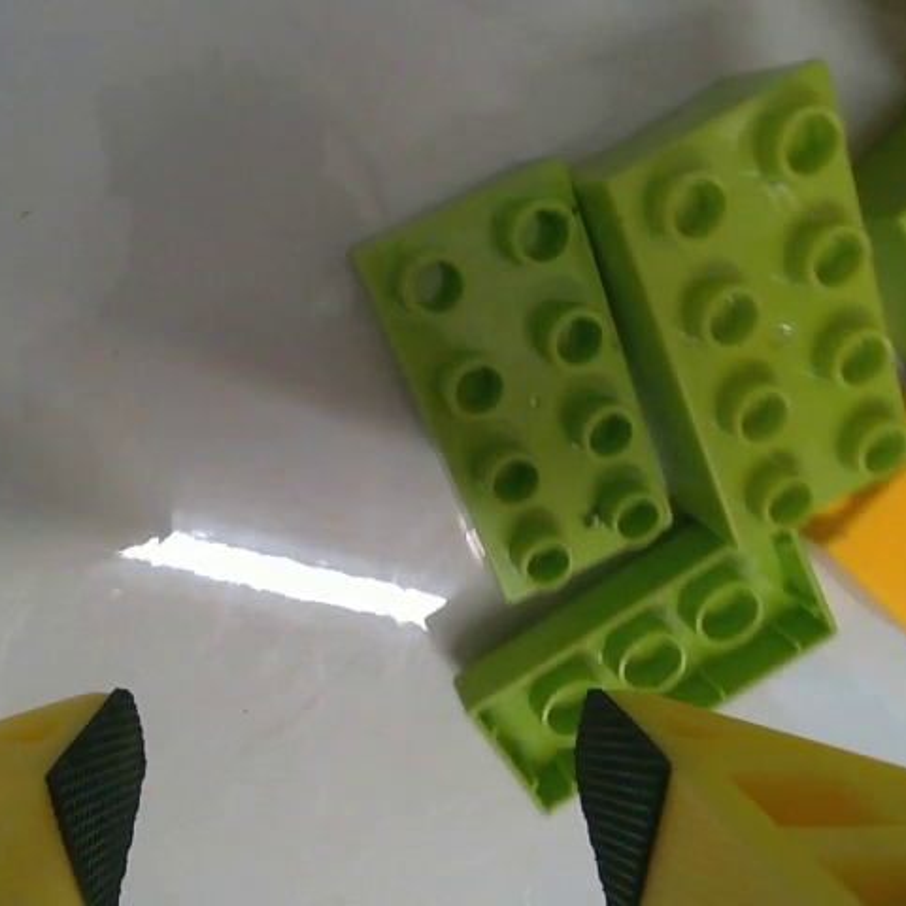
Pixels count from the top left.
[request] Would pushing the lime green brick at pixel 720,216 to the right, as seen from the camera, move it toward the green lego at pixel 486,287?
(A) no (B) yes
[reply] A
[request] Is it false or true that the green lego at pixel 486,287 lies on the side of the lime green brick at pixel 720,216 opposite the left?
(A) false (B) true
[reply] A
